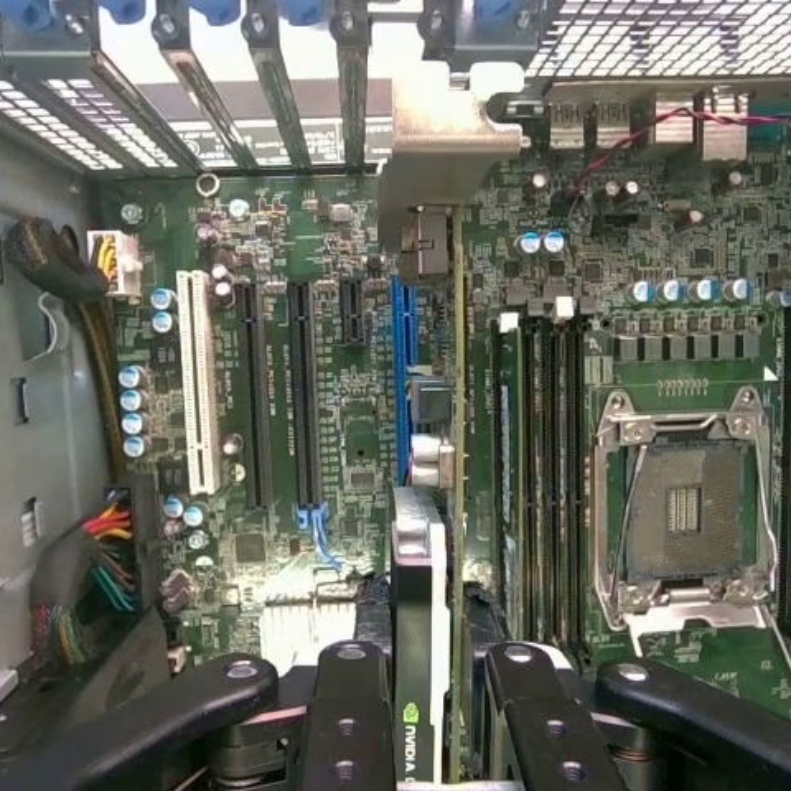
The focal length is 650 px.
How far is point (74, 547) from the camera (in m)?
0.207
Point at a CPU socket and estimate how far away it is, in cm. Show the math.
Location: (679, 503)
Edge pixels: (679, 413), (687, 620)
Apparent size = √((687 - 679)² + (620 - 413)²) = 207 px
Physical size ≈ 8.6 cm
Distance = focal length × physical size / apparent size = 650 × 8.6 / 207 = 27.0 cm
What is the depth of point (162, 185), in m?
0.252
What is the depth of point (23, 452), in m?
0.201
